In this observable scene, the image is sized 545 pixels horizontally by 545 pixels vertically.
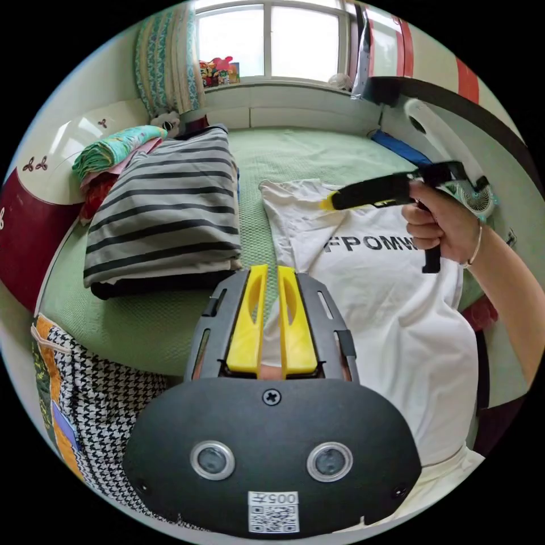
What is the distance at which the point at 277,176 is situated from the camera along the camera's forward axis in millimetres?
435

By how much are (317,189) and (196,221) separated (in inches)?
14.25

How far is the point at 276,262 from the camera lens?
0.280 metres

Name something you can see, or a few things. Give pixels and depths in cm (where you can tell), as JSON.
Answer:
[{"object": "small fan", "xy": [479, 200]}, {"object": "houndstooth fabric", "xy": [91, 392]}, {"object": "white t-shirt", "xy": [386, 306], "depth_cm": 23.4}, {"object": "green bed cover", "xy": [318, 153], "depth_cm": 59.7}]

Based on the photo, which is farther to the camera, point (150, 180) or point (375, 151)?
point (375, 151)

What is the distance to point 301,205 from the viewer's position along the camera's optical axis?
35.8cm

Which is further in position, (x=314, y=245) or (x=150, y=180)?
(x=314, y=245)

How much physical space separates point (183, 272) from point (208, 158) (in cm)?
21.2

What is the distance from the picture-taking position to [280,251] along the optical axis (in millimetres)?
287

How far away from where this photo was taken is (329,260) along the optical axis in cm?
28.4

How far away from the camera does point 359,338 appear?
216mm

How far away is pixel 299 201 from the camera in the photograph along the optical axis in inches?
14.33

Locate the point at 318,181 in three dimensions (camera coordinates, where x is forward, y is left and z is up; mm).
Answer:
(429, -130, 289)

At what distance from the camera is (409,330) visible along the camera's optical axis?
0.687ft

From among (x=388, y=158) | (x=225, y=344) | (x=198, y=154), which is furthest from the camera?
(x=388, y=158)

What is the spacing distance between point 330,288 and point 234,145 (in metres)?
0.888

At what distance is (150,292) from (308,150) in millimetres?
848

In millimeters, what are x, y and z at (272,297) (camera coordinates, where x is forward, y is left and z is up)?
(249, 5, -34)
